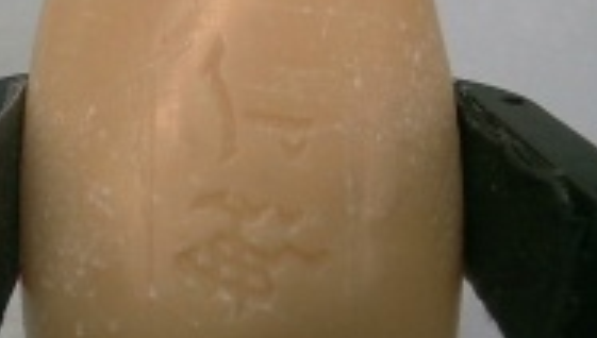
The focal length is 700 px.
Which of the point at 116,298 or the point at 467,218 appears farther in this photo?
the point at 467,218

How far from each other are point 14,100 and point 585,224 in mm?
69

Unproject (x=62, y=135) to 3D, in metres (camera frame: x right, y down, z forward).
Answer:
(-0.028, -0.004, 0.079)

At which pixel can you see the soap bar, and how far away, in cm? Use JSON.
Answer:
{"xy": [241, 192], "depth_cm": 7.6}

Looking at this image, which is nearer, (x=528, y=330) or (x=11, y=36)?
(x=528, y=330)

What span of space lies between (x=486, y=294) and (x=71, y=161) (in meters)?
0.06

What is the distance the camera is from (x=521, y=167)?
0.08m

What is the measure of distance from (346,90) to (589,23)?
11.9 centimetres

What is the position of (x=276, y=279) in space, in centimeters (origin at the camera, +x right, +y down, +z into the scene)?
(-0.3, 1.2, 7.6)

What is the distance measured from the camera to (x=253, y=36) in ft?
0.26

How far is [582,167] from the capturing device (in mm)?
82

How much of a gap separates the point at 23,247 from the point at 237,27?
1.51 inches

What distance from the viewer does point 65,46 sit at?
81 mm

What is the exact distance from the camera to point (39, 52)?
0.277ft

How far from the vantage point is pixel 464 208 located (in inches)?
3.84

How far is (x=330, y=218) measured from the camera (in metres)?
0.08

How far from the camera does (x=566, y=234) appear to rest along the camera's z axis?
0.08 m
